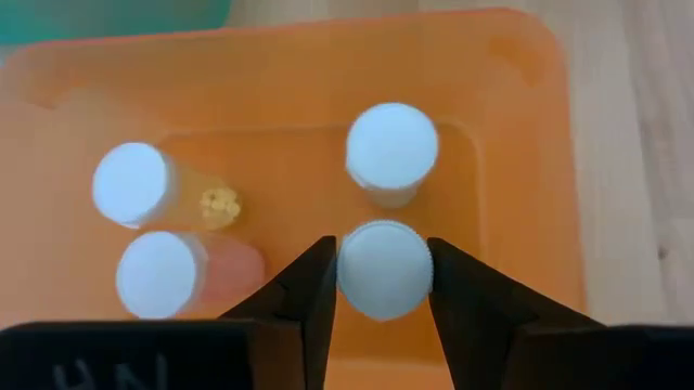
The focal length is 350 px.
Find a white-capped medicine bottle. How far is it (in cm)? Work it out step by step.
Pixel: (385, 274)
Opposite edges: (385, 220), (385, 320)
Size in the image = 320 - 220 = 100 px
True size ≈ 2.6 cm
Depth = focal length * true size / size in the image = 350 * 2.6 / 100 = 9.1 cm
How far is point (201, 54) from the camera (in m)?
0.12
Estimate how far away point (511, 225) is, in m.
0.15
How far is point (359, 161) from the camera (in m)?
0.10
